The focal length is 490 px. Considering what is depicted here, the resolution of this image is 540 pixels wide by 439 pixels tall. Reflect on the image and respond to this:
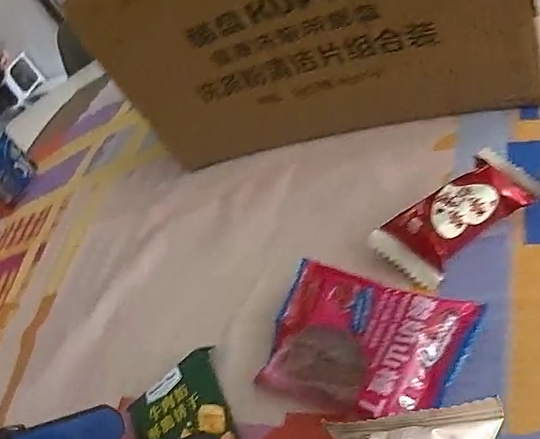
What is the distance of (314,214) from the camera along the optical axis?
0.24 metres

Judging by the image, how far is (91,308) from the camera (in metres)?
0.30

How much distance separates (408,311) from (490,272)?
3.9 cm

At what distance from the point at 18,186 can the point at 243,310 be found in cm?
47.7

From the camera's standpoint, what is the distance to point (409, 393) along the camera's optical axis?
0.14m

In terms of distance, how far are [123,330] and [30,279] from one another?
0.18 m

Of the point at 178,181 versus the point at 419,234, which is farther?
the point at 178,181

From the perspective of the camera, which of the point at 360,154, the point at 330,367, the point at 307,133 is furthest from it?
the point at 307,133

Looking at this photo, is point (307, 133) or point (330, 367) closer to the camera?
point (330, 367)

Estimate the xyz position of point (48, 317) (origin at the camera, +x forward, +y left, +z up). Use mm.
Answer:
(331, 165, -59)

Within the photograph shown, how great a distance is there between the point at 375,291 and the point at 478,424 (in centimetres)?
7.0

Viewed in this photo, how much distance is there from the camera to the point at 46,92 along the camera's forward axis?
6.632ft

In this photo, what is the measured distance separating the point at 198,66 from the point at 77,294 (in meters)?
0.17

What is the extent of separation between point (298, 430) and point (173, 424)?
5.5 centimetres

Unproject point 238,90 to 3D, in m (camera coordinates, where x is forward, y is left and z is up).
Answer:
(0.268, 0.020, 0.071)

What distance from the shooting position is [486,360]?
14.7 centimetres

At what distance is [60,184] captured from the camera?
1.663ft

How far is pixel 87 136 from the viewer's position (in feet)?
1.85

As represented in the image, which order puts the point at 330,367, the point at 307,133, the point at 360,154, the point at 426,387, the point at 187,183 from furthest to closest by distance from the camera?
the point at 187,183 > the point at 307,133 > the point at 360,154 > the point at 330,367 > the point at 426,387

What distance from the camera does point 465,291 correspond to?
169 mm

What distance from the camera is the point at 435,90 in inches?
9.08

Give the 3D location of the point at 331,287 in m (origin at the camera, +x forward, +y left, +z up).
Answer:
(0.184, -0.023, -0.026)

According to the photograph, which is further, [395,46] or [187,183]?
[187,183]
